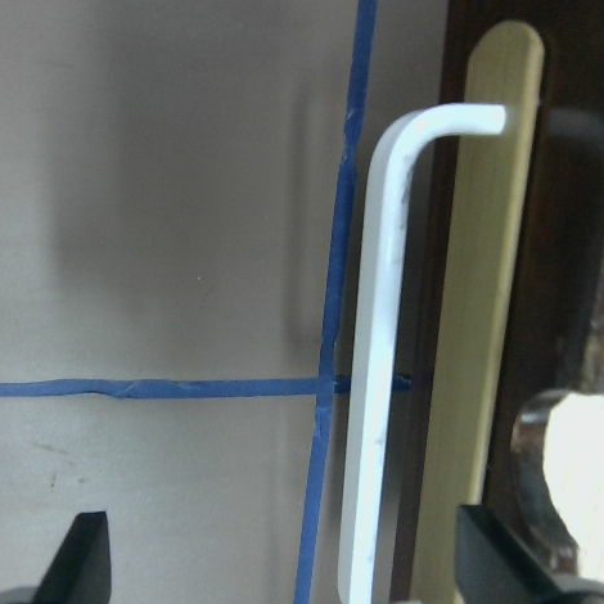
Prompt: Work out how far left or right the white bent bar is from the claw. A rough figure will do. Reply in plain English.
Response: Close to 0.04 m right.

Prompt: As viewed from the wrist camera, by how much is the white bent bar above or below the gripper's line? A rough figure will do. Reply in plain English.
Response: Around 0.11 m up, I think.

Prompt: Going 0.09 m along the direction the fingers point: short of the white bent bar still? Return a boolean.
Response: False

